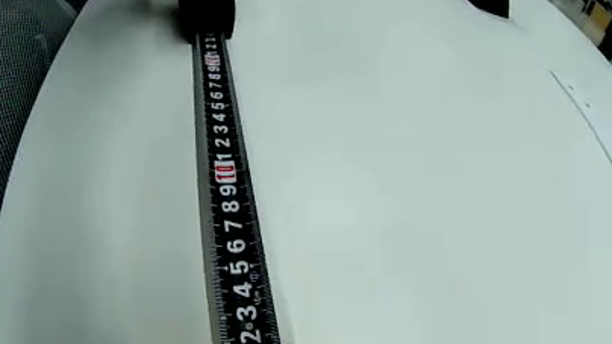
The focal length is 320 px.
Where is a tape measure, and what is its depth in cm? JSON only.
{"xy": [241, 296], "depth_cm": 12.6}
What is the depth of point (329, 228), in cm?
15.6
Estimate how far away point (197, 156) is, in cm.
17.3
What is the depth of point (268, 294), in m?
0.127
